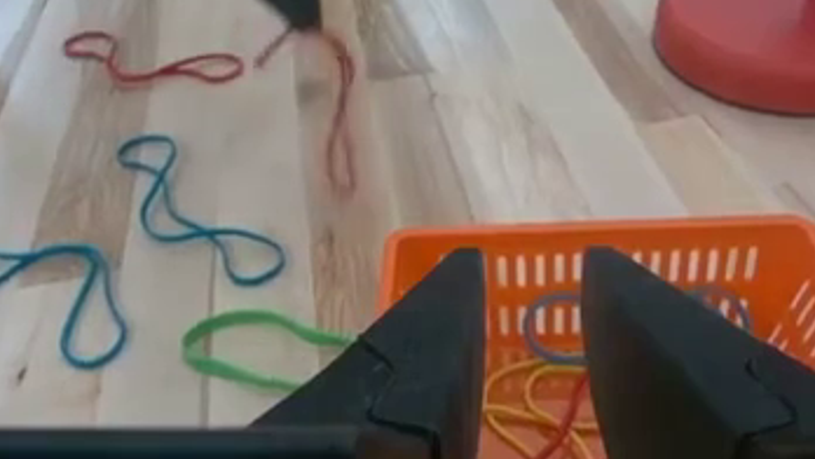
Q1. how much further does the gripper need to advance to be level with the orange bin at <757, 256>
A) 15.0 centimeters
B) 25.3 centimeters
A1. A

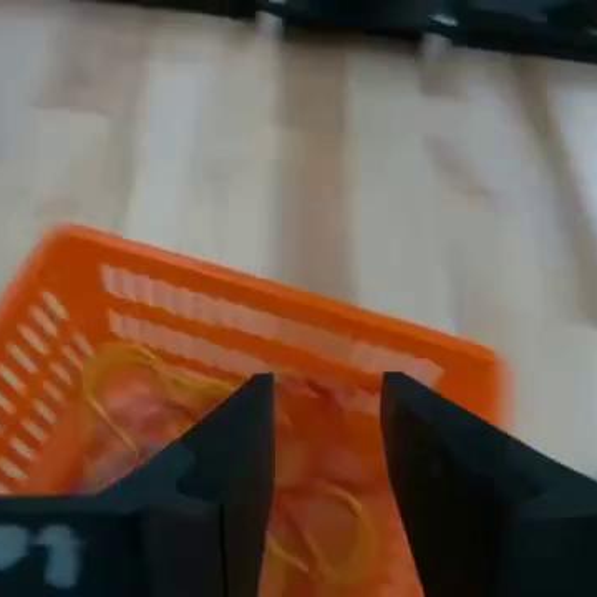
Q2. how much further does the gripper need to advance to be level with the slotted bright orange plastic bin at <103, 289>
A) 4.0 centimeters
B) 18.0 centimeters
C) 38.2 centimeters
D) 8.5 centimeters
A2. D

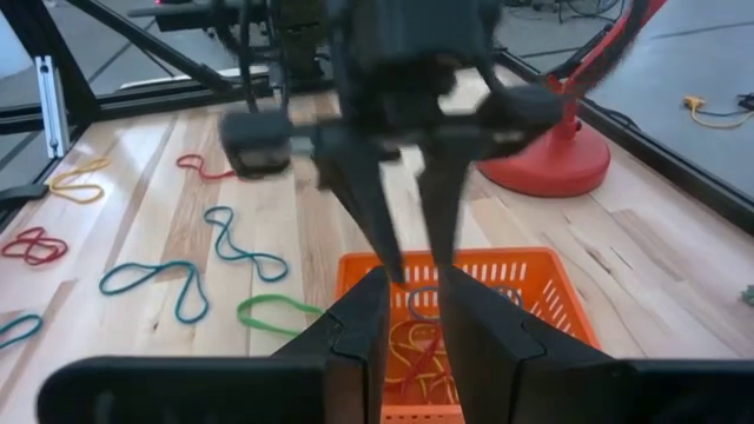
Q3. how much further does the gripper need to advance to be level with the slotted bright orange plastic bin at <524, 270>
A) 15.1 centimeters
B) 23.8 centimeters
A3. A

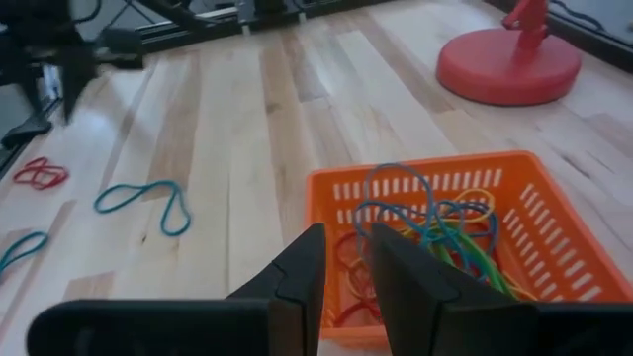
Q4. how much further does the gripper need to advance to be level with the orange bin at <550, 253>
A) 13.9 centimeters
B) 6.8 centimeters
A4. B

